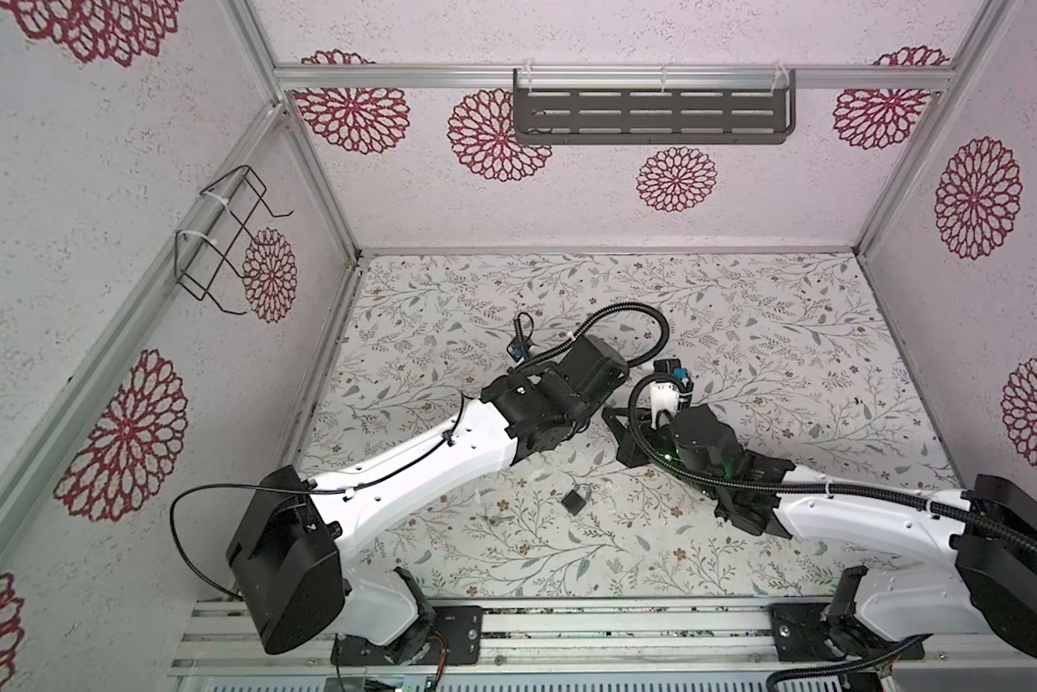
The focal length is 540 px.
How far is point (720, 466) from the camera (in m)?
0.61
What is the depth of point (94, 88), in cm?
62.0
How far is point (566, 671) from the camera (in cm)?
73.1
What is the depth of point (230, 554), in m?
0.46
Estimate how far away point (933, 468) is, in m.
0.91
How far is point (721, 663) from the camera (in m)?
0.75
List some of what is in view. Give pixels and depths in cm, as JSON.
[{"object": "aluminium base rail", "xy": [525, 637], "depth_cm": 76.7}]
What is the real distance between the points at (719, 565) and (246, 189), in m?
0.93
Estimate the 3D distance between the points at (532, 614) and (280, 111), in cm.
92.5
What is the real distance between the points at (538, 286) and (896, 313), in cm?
77.7
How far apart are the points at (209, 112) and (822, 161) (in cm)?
108.9
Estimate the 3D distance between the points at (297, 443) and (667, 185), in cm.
87.4
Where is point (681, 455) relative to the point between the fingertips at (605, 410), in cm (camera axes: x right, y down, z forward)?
8.2, 1.9, -17.0
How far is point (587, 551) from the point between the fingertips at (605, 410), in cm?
22.4
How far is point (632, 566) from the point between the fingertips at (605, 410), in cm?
23.9
